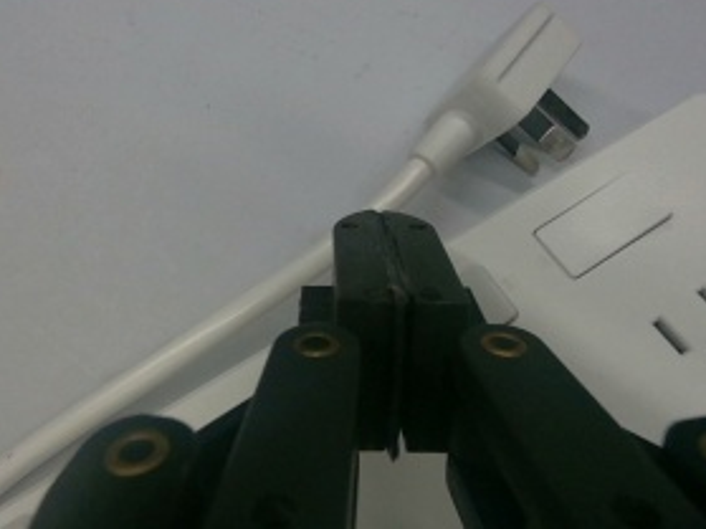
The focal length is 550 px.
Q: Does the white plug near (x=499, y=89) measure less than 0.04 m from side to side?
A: yes
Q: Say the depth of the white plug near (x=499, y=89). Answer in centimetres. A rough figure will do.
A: roughly 13 cm
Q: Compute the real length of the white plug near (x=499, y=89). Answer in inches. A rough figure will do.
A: roughly 2 in
